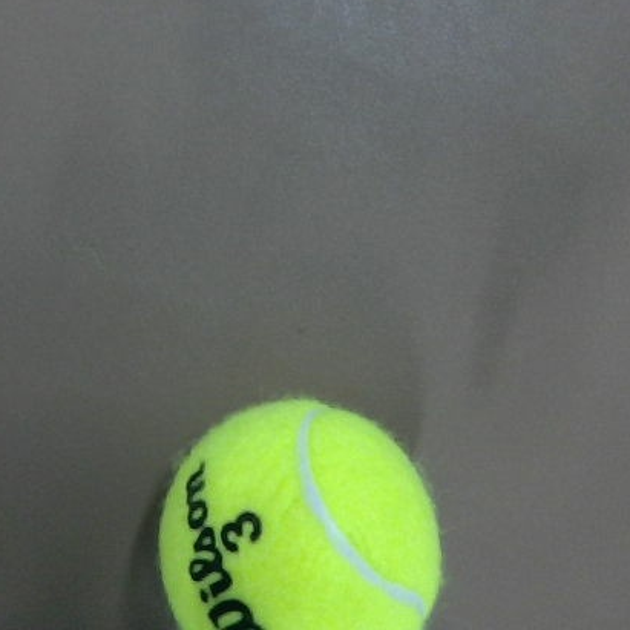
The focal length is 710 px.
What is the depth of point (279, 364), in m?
0.208
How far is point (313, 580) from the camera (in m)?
0.146
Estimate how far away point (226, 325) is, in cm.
20.8
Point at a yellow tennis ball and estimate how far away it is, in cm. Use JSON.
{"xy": [298, 523], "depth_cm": 15.0}
